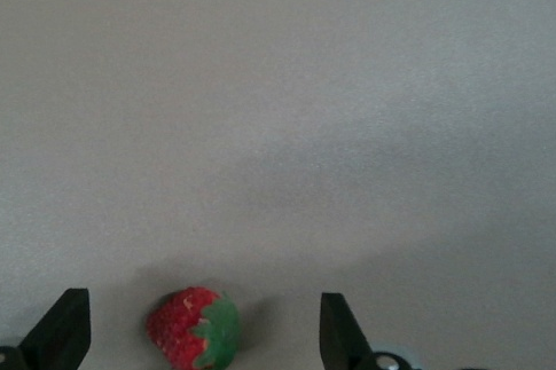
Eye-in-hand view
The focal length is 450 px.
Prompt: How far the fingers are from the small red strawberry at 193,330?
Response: 0.6cm

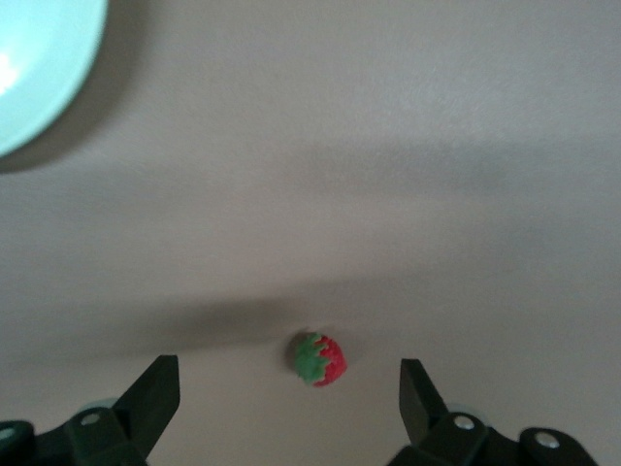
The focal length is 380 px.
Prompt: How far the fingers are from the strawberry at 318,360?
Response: 7.2cm

